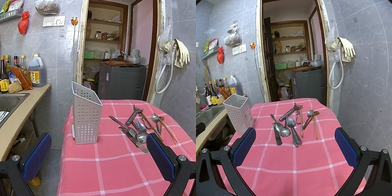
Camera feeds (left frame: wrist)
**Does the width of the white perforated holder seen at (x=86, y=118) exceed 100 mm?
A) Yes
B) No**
B

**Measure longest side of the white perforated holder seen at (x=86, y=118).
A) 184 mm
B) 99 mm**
A

